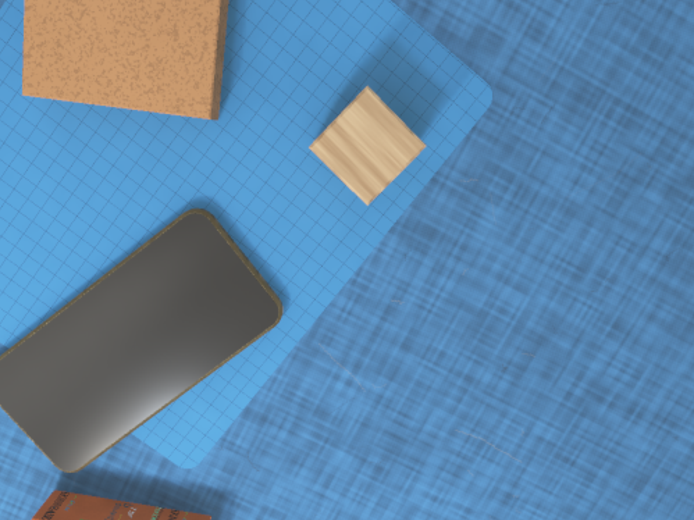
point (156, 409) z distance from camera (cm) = 37.1
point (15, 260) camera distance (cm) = 36.2
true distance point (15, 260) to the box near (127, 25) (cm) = 14.1
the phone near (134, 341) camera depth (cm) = 36.3
